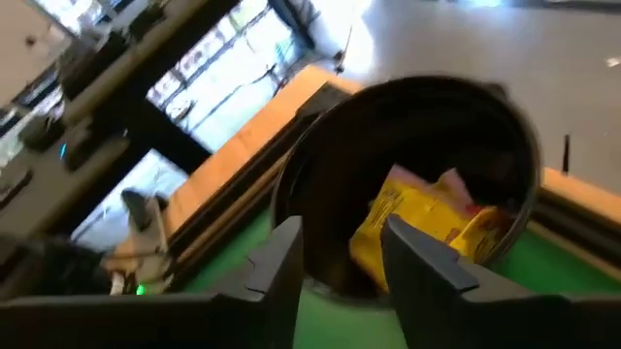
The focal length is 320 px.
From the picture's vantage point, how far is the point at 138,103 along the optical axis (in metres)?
0.58

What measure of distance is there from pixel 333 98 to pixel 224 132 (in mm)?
1754

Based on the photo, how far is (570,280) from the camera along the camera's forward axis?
0.650ft

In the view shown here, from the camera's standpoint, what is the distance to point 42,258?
283 mm

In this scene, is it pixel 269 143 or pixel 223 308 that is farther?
pixel 269 143

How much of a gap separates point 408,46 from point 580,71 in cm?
91.8

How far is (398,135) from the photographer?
0.787 ft

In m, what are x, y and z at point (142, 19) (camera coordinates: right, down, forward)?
(-0.314, -0.281, 0.565)

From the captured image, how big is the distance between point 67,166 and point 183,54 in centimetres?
31.3

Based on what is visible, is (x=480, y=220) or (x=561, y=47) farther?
(x=561, y=47)

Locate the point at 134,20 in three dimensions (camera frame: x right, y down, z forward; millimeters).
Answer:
(-327, -278, 562)

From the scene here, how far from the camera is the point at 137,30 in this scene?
22.16 inches

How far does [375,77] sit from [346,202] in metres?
1.81

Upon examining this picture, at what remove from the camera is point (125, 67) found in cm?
53.5

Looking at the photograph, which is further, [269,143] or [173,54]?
[173,54]

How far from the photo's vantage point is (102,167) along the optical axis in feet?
1.87

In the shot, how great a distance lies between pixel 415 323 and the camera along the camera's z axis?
7.7cm

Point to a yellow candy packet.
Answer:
(426, 228)
